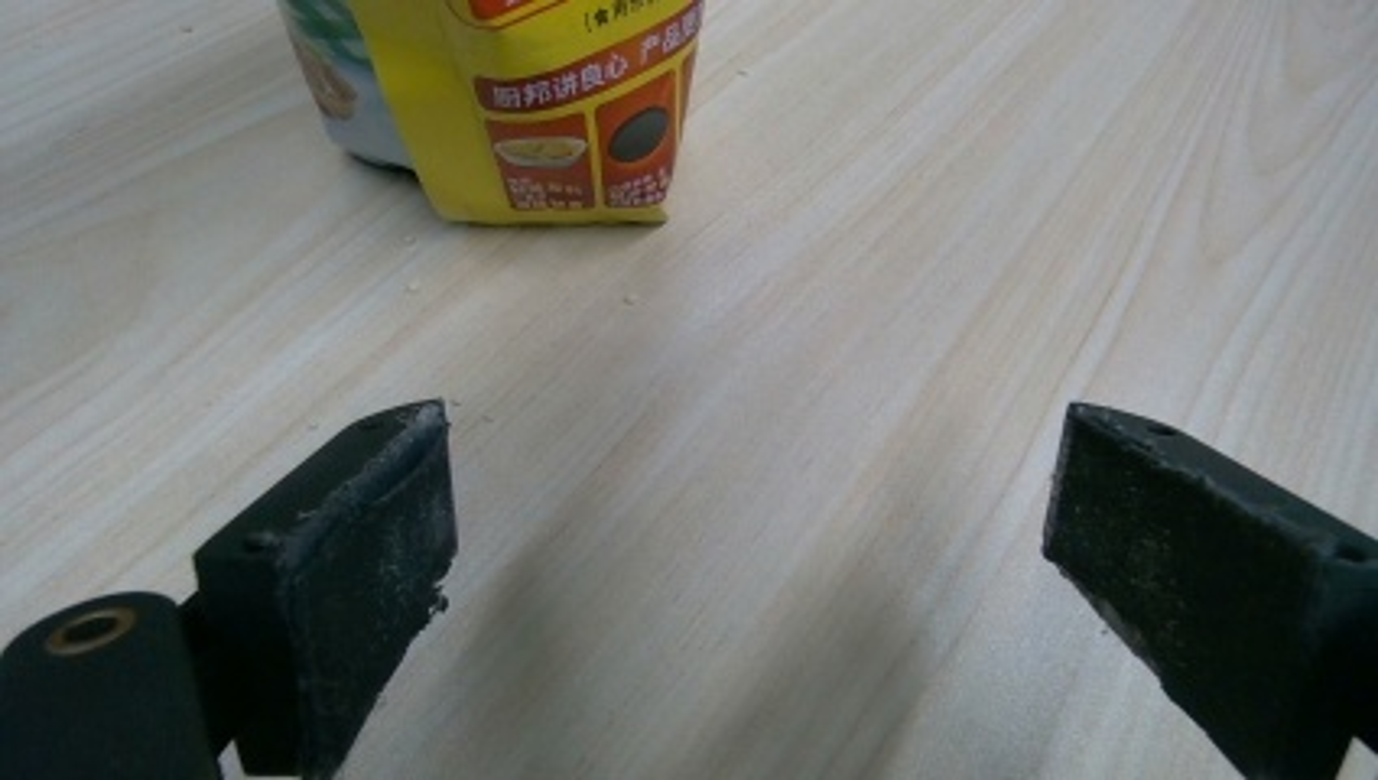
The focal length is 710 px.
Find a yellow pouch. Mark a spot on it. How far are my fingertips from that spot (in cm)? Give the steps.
Where the fingertips would meet: pixel (753, 430), depth ~ 11.2 cm
Yellow pouch: pixel (534, 86), depth ~ 10.6 cm
Forward = object depth - fingertip depth = 10.6 - 11.2 = -0.6 cm
Right of the fingertips ~ -3.4 cm
Down from the fingertips ~ -5.3 cm
Straight-line distance = sqrt(forward**2 + right**2 + down**2) = sqrt((-0.6)**2 + (-3.4)**2 + (-5.3)**2) = 6.3 cm
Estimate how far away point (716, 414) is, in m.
0.13
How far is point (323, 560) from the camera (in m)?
0.06
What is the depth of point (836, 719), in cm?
10.6
